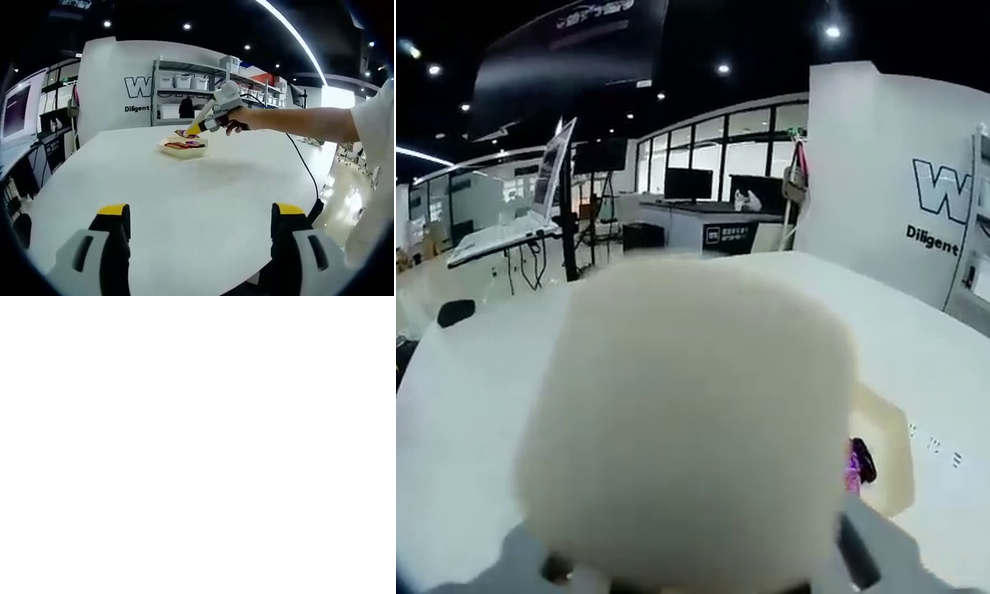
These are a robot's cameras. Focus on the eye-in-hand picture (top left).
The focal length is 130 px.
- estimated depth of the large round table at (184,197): 26 cm
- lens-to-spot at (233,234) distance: 17 cm
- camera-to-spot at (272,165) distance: 43 cm
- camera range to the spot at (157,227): 18 cm
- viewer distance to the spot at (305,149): 65 cm
